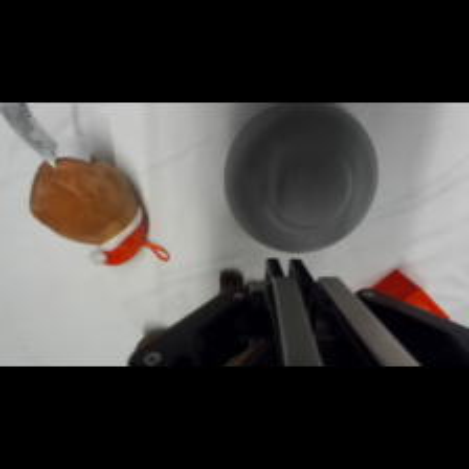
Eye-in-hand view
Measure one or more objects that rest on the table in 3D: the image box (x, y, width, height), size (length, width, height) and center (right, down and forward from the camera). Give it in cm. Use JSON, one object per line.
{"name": "brown object", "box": [29, 159, 109, 86], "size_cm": [8.8, 7.6, 8.4], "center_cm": [-15.1, -4.0, 28.0]}
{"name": "gray bowl", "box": [224, 105, 155, 148], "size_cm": [15.5, 14.8, 6.1], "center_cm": [6.9, -5.8, 27.7]}

